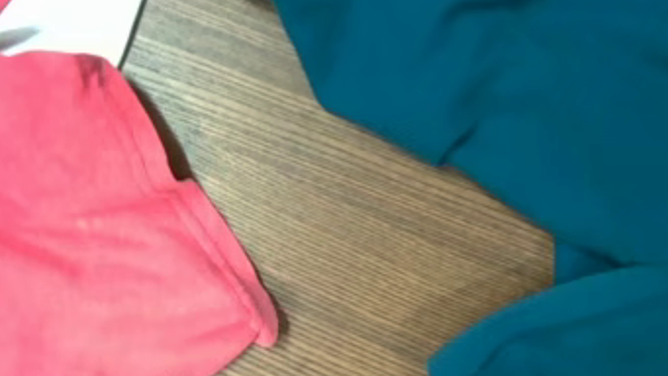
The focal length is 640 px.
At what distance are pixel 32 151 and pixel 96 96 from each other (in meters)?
0.035

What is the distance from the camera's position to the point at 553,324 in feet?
0.861

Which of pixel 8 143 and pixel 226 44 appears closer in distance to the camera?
pixel 8 143

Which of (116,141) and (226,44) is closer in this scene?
(116,141)

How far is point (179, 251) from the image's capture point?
278 mm

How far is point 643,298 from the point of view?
0.265m

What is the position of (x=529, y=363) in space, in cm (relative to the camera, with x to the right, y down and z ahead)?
(8.3, 7.5, 25.9)

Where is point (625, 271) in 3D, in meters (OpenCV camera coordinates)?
(0.131, 0.037, 0.270)

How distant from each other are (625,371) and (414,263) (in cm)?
10.4

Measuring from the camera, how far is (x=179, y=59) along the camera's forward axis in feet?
0.987

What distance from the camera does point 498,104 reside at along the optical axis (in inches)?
11.29

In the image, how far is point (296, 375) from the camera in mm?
278

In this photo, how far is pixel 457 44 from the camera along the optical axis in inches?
11.40

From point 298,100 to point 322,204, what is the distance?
0.049 meters

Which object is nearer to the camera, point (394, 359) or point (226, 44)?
point (394, 359)

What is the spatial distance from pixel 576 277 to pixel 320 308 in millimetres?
118

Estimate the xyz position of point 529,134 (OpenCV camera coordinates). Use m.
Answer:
(0.090, -0.025, 0.285)

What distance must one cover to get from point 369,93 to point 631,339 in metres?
0.160

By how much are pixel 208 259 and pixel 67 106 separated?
83 mm

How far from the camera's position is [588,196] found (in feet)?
0.916

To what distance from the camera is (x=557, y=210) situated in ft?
0.918
